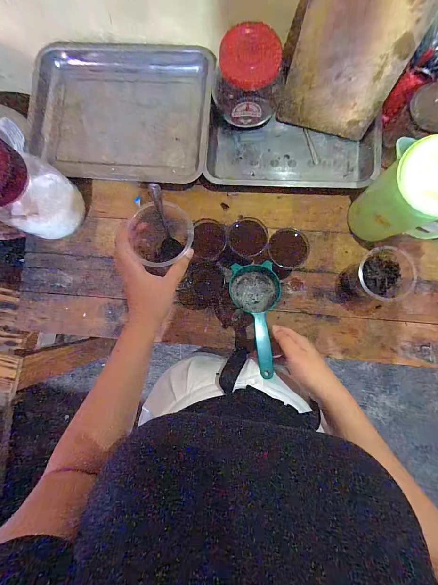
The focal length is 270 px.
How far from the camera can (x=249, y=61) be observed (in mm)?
463

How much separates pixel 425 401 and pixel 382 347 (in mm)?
1031

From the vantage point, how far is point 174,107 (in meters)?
0.588

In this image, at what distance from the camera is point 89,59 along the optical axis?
0.609m

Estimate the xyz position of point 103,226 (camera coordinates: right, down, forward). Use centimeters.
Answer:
(-25.3, -14.5, 59.7)

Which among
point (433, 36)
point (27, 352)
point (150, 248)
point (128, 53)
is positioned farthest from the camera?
point (27, 352)

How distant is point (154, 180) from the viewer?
57.9 cm

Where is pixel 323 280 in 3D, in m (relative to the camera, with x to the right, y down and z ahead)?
(0.213, -0.024, 0.554)

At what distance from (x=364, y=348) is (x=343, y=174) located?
1.172 ft

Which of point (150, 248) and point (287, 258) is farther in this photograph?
point (287, 258)

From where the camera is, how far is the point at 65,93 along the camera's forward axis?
24.03 inches

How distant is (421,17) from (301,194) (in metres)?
0.285

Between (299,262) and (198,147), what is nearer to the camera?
(299,262)

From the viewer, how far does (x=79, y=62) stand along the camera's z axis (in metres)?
0.610

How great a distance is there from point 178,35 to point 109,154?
0.940ft

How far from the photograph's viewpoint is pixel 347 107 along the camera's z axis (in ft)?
1.688

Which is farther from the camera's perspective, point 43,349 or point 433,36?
point 43,349

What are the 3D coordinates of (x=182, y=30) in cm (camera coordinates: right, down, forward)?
(-7.7, -54.2, 56.6)

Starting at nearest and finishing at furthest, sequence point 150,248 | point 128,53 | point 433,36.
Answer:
point 150,248 → point 433,36 → point 128,53

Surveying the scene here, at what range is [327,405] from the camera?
0.356 metres

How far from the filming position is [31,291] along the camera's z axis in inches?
23.14

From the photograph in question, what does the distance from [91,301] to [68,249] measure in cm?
12.7

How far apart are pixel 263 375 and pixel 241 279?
167 millimetres
